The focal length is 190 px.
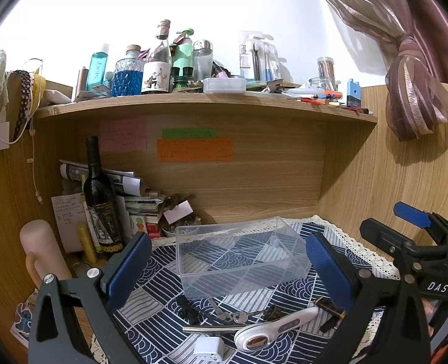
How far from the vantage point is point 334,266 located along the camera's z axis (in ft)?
0.24

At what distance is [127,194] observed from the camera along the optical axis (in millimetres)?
404

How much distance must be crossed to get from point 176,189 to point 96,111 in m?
0.30

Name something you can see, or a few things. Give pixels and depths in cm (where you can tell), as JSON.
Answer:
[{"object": "key", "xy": [228, 316], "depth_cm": 24.9}, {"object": "white rotary cutter", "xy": [275, 327], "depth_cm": 19.8}, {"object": "clear plastic box", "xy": [238, 254]}, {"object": "blue patterned cloth", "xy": [156, 288], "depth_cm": 29.9}, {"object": "metal bar", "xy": [211, 329], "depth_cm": 21.2}, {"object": "dark wine bottle", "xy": [100, 203], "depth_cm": 30.0}]

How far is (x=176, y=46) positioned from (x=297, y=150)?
448mm

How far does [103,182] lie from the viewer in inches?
12.19

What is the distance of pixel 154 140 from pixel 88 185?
22.1 centimetres

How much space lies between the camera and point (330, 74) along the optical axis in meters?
0.41

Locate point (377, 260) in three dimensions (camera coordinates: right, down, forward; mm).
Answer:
(372, 194, 308)

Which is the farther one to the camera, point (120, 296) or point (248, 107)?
point (248, 107)

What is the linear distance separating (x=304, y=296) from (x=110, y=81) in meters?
0.63

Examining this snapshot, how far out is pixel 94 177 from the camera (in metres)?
0.30

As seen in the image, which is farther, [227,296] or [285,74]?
[285,74]

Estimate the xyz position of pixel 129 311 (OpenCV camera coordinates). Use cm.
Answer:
(-16.2, 21.9, 22.7)

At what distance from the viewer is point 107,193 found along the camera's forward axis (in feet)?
1.03

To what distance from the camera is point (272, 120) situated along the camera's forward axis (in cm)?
49.6

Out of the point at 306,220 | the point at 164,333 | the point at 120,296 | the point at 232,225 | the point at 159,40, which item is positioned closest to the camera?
the point at 120,296

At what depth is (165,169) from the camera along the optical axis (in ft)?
1.61
